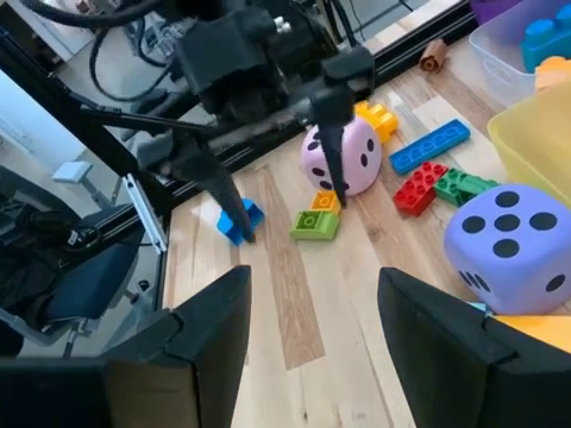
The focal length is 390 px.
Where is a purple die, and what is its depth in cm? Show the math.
Position in the image: (524, 243)
Opposite edges: (473, 198), (566, 300)
Span in pixels = sqrt((566 - 473)^2 + (300 - 198)^2) = 138 px
Actual span ≈ 10.4 cm
Distance from the camera = focal length * actual span / span in pixels = 390 * 10.4 / 138 = 29.4 cm
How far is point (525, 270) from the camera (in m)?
0.27
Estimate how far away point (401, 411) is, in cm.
32.2
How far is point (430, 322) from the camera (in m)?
0.08
